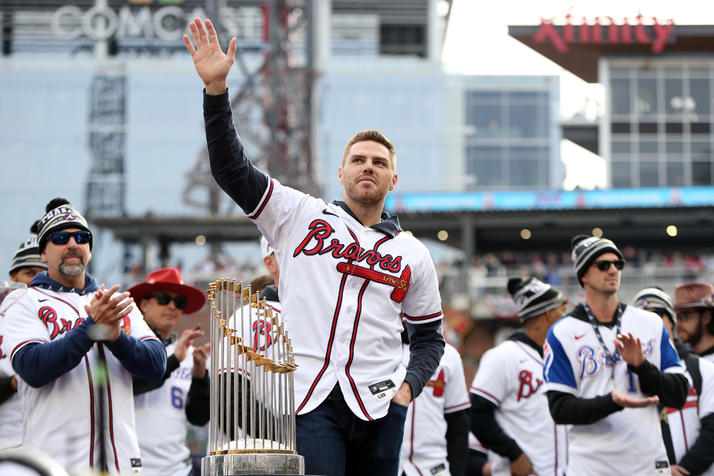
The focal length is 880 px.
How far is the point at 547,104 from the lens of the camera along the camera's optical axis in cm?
6062

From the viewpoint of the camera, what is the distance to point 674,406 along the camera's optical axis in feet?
19.2

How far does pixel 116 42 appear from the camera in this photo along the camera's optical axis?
67.2 metres

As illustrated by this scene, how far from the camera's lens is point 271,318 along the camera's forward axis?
3691 millimetres

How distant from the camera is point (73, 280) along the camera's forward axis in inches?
206

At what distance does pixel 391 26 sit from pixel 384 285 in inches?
2657

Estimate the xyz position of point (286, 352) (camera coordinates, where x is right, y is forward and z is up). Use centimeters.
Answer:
(-30, 373, -49)

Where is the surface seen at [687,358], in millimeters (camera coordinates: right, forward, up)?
(2744, 7316, -997)

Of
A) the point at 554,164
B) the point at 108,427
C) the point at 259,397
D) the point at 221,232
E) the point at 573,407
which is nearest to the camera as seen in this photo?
the point at 259,397

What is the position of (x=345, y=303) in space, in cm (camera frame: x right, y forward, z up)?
(-5, 399, -29)

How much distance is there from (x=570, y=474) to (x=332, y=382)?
3.09 metres

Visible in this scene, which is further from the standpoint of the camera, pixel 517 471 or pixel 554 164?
pixel 554 164

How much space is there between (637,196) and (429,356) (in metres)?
38.3

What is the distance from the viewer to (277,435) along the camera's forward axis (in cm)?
351

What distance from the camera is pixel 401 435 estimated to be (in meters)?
4.11

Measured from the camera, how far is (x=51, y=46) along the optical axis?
67.2 meters

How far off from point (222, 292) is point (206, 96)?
864 millimetres

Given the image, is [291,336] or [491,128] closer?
[291,336]

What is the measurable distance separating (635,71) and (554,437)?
4405cm

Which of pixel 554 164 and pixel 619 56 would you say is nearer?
pixel 619 56

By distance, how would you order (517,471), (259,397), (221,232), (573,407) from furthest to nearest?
(221,232) > (517,471) > (573,407) > (259,397)

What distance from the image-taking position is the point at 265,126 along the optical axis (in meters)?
46.7

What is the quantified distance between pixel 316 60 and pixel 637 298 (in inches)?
2094
